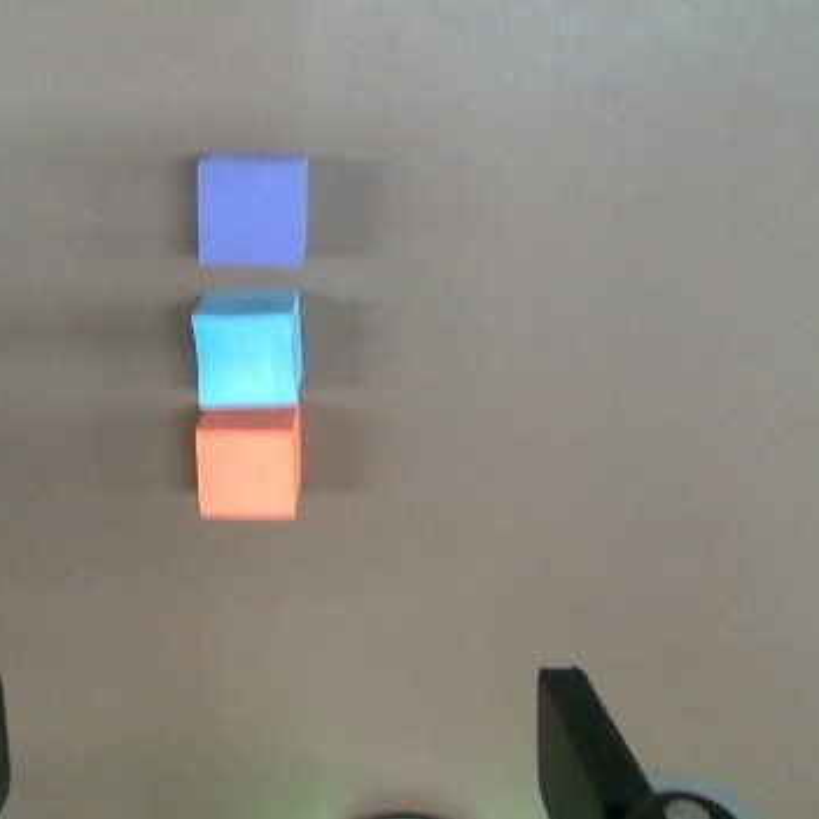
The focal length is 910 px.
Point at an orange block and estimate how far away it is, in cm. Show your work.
Location: (246, 446)
Endpoints: (248, 409), (248, 519)
Size in pixels = 519 - 409 = 110 px
Physical size ≈ 7.2 cm
Distance = focal length * physical size / size in pixels = 910 * 7.2 / 110 = 59.6 cm
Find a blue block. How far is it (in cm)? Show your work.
Location: (246, 330)
Endpoints: (245, 289), (249, 406)
Size in pixels = sqrt((249 - 245)^2 + (406 - 289)^2) = 117 px
Physical size ≈ 7.8 cm
Distance = focal length * physical size / size in pixels = 910 * 7.8 / 117 = 60.7 cm
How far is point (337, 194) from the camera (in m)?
0.583
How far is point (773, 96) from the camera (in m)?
0.550
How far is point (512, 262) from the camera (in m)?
0.592
